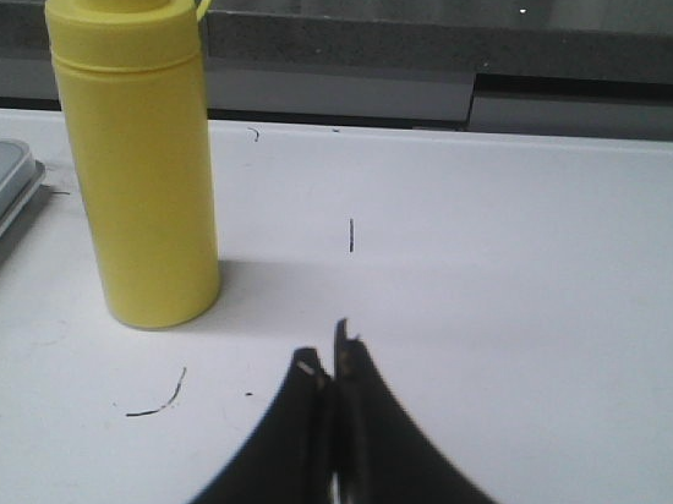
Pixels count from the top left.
[request] Could you estimate how far the surface at x=317, y=310 is from the camera?
[A] 81.6cm [B] 34.5cm [C] 53.0cm
[reply] B
[request] What distance is the seasoning bottle seen at x=142, y=148 from the camera at?
[A] 52.9cm [B] 25.8cm
[reply] B
[request] How far is the surface at x=255, y=373 from where the picture was taken?
[A] 14.5cm [B] 30.5cm
[reply] B
[request] Please compare the surface at x=268, y=324 and the surface at x=546, y=207 and say which is nearer to the camera.
[A] the surface at x=268, y=324 [B] the surface at x=546, y=207
[reply] A
